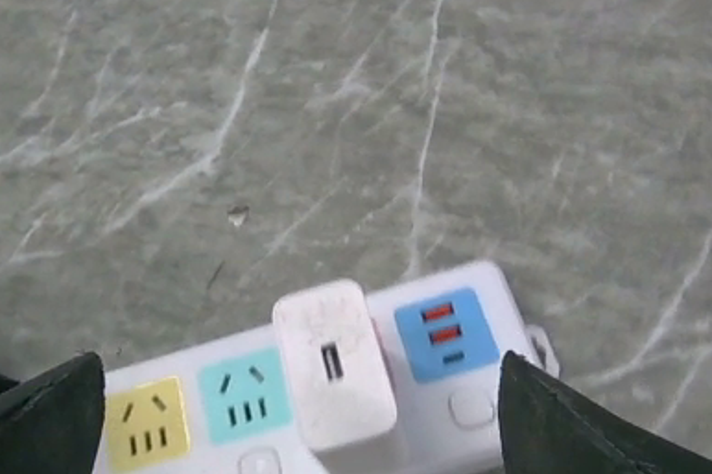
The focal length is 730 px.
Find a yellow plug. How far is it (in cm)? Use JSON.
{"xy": [146, 428], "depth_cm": 29.2}
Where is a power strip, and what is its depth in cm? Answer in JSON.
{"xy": [203, 465], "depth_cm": 28.1}
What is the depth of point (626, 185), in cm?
33.8
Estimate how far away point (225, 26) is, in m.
0.428
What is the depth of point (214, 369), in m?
0.297
